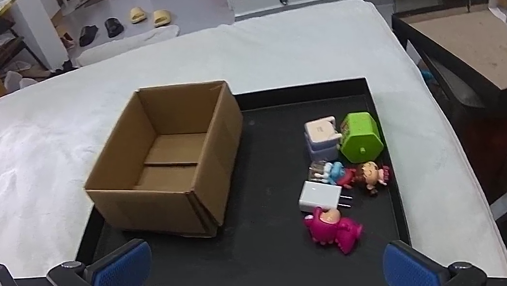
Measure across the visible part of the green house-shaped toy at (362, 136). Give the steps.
Actual span ≈ 5.2 cm
Edges: (340, 142), (379, 132)
Span in pixels = sqrt((379 - 340)^2 + (142 - 132)^2) = 40 px
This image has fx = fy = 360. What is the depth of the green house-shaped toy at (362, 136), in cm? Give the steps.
Distance = focal length * actual span / span in pixels = 360 * 5.2 / 40 = 46.8 cm
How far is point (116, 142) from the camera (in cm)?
46.8
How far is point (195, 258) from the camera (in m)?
0.42
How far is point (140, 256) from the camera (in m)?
0.12
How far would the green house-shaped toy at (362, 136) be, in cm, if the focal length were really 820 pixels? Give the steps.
Distance = focal length * actual span / span in pixels = 820 * 5.2 / 40 = 106.6 cm
